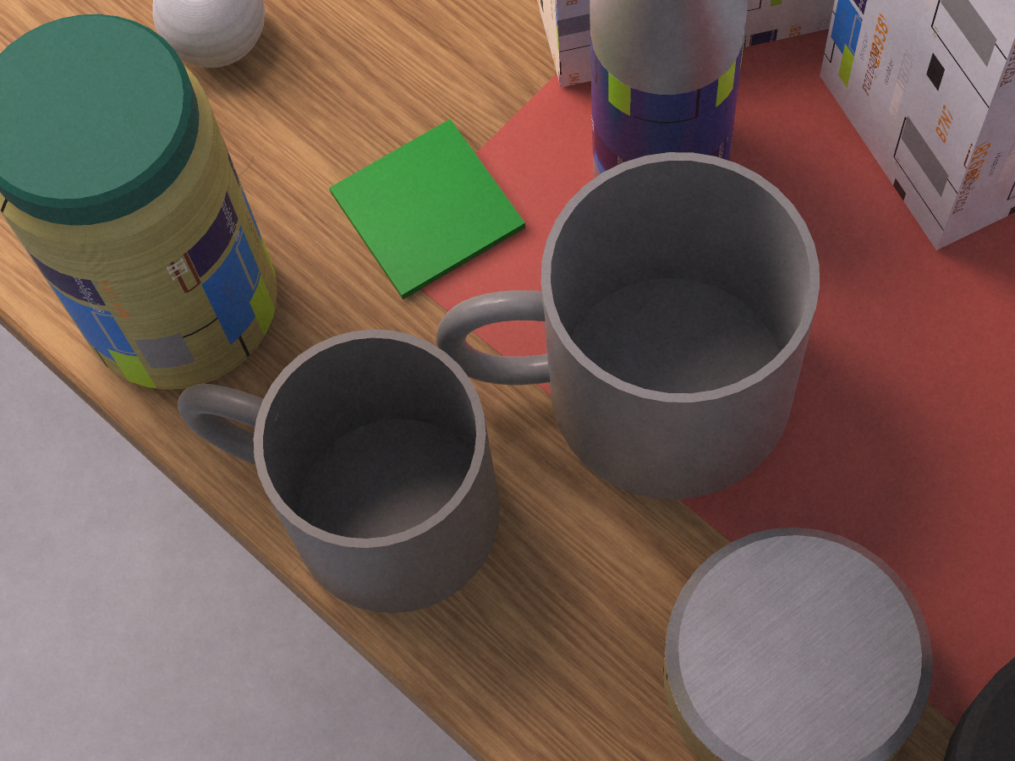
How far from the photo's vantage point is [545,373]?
628 mm

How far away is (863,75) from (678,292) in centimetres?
10.3

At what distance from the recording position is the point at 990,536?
0.62 meters

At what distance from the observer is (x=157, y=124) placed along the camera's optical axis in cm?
54.0

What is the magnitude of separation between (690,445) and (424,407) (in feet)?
0.33

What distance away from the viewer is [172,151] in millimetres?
538

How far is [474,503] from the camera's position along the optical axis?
575 mm

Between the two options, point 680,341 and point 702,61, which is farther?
point 680,341

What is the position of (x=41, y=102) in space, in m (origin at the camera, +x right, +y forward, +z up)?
(-0.140, 0.545, 0.084)

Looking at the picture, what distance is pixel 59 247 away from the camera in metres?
0.55

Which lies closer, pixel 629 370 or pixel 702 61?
pixel 702 61

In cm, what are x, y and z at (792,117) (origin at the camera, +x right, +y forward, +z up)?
(10.9, 69.1, 10.1)

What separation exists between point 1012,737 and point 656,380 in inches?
6.86

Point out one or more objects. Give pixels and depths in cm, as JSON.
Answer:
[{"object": "can", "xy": [796, 652], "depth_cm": 57.7}, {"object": "tile", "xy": [427, 208], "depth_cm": 68.0}]

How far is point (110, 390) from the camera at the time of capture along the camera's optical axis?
663 mm

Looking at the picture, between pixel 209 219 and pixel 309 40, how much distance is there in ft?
0.54

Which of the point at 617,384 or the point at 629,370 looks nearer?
the point at 617,384

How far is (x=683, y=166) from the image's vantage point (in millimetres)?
586
